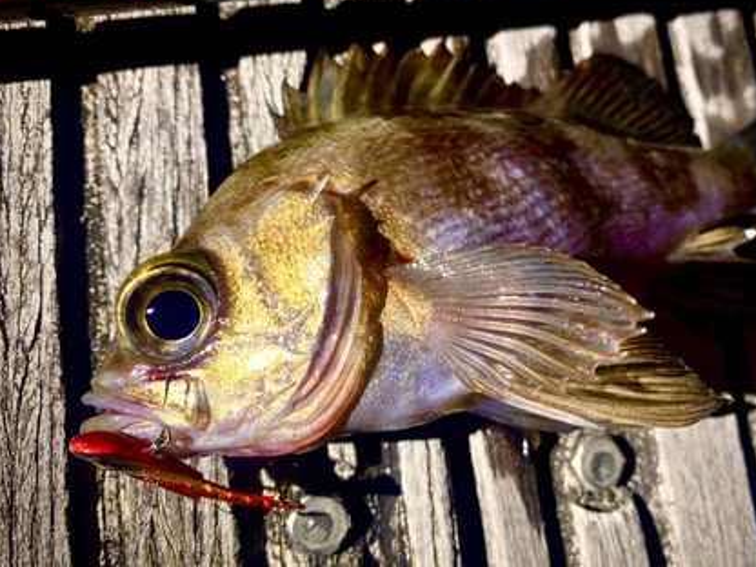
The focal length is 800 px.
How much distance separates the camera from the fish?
18.5 centimetres
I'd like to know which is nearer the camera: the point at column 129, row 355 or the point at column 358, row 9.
The point at column 129, row 355
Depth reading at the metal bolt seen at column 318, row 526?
22.9 centimetres
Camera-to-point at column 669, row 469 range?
24.5 centimetres
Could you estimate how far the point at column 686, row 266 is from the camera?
23.7 centimetres
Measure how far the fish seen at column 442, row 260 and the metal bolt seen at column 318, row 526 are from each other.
9.6 centimetres
